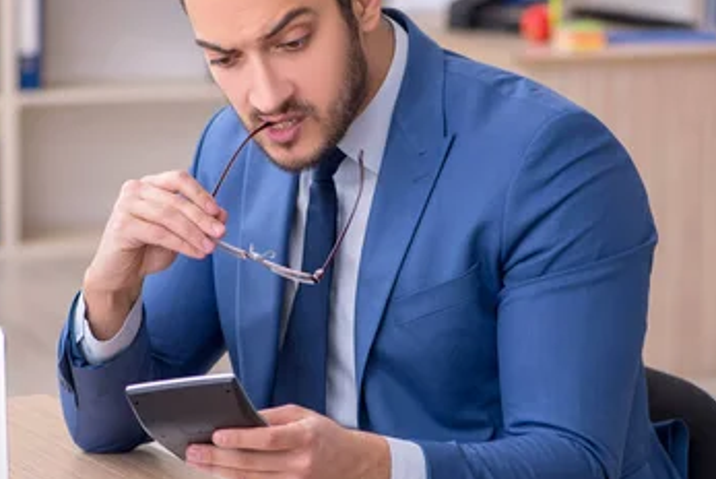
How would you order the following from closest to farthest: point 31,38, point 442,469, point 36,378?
1. point 442,469
2. point 36,378
3. point 31,38

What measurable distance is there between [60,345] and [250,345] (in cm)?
20

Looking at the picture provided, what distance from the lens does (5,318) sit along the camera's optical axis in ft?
19.8

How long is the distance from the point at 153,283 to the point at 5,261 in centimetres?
457

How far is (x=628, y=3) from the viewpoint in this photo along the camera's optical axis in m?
8.03

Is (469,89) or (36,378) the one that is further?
(36,378)

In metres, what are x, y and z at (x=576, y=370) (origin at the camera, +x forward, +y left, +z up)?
(1.98, -0.20, -0.12)

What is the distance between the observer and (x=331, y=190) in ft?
7.24

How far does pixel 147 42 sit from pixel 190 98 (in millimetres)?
318

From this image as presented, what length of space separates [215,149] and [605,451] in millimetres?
604

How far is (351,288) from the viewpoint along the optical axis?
218 centimetres

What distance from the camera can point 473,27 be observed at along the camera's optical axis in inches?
233

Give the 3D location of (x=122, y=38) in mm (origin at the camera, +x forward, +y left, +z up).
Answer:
(7284, 797, 682)

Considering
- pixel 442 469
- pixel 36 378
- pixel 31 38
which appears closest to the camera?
pixel 442 469

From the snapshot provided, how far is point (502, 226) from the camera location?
208 cm

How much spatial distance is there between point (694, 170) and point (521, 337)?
352cm

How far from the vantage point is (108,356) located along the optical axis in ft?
7.31

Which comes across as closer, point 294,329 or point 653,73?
point 294,329

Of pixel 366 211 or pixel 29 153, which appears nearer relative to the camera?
pixel 366 211

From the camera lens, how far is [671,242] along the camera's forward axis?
5456mm

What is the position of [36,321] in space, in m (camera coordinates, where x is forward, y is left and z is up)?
(6.01, 0.90, -0.23)

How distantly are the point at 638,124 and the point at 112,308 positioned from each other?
3.35 metres

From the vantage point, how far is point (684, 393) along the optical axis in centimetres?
222
